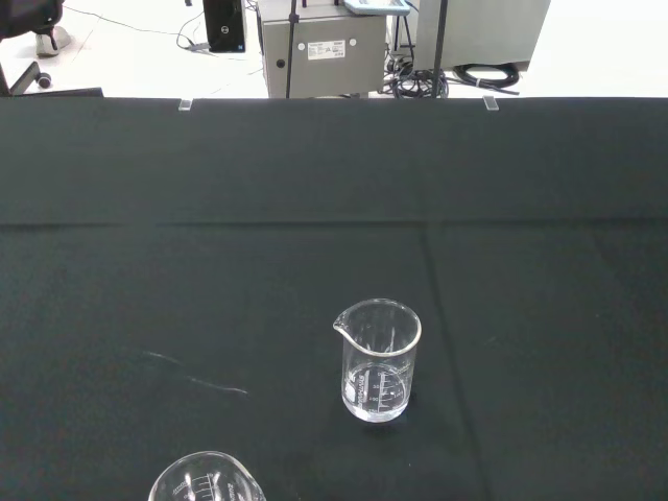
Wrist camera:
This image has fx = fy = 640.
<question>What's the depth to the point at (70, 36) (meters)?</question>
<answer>3.17 m</answer>
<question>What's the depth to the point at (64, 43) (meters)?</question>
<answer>3.07 m</answer>
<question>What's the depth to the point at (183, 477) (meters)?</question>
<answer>0.45 m</answer>
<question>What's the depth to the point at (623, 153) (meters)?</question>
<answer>0.94 m</answer>
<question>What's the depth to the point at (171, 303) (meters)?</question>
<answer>0.69 m</answer>
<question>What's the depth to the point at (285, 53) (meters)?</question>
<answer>2.38 m</answer>
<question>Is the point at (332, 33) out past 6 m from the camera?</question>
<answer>no</answer>
